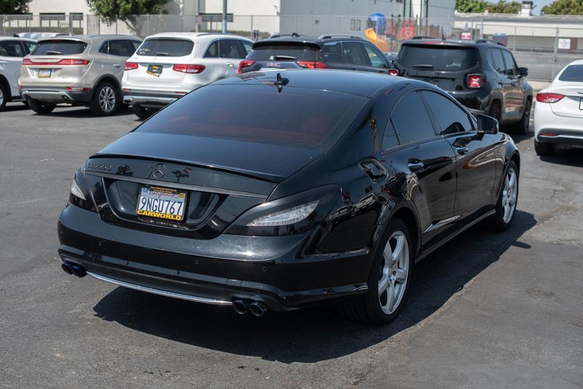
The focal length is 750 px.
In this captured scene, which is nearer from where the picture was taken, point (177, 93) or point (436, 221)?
point (436, 221)

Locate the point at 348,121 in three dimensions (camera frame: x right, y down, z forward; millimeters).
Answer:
(376, -478, 4922)

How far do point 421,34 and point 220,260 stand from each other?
36.2 metres

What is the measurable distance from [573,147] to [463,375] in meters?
10.8

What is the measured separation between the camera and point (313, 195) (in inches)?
168

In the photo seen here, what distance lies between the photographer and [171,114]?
5.38m

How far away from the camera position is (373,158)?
4879 mm

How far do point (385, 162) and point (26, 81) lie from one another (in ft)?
43.8

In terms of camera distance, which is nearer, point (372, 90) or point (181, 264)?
point (181, 264)

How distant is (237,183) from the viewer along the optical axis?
166 inches

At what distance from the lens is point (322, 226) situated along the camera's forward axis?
425 cm

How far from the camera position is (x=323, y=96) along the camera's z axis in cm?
529

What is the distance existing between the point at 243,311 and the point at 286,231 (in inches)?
20.1

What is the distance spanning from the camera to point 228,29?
40406 mm

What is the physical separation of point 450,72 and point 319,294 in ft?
32.0

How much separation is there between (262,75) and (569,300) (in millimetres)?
2929

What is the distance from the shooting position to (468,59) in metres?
13.4

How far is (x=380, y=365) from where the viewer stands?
14.3 feet

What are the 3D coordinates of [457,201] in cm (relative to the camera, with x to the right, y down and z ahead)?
(137, 5, 616)

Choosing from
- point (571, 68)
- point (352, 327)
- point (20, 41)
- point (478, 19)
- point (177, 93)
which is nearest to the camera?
point (352, 327)

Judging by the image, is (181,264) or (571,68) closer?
(181,264)

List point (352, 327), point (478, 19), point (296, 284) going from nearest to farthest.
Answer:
point (296, 284), point (352, 327), point (478, 19)

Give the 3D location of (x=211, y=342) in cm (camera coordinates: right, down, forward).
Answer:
(-50, 92, 464)
